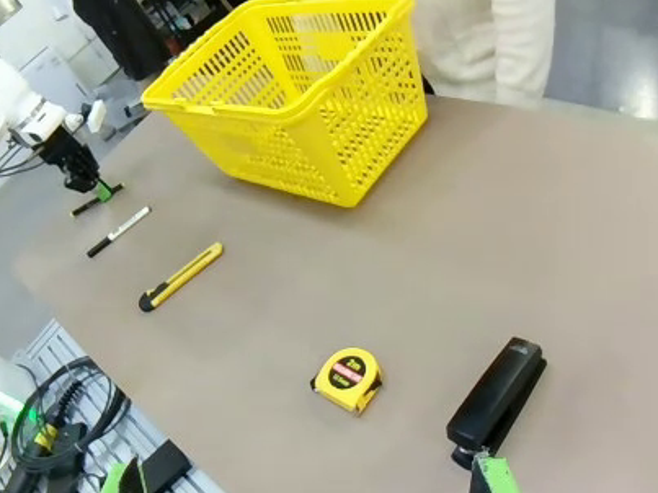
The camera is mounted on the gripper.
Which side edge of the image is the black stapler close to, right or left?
right
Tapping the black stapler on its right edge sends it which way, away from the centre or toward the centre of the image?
toward the centre
